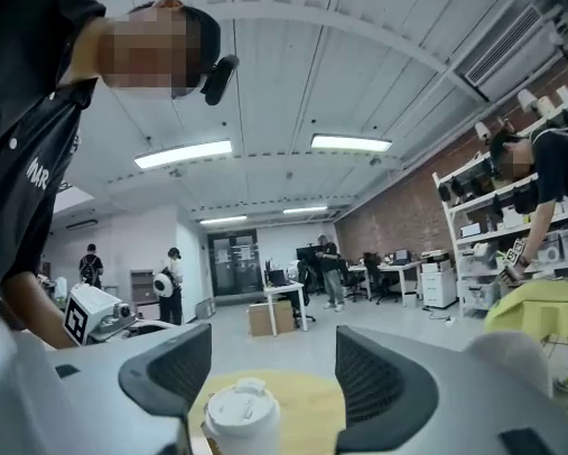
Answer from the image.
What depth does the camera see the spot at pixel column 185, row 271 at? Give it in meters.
3.56m

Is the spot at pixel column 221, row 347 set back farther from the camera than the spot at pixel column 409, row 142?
nope

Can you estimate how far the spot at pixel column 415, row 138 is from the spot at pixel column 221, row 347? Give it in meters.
4.77m

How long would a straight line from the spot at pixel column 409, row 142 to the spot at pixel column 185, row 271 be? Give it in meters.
5.44m

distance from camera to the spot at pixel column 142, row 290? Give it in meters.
2.47m

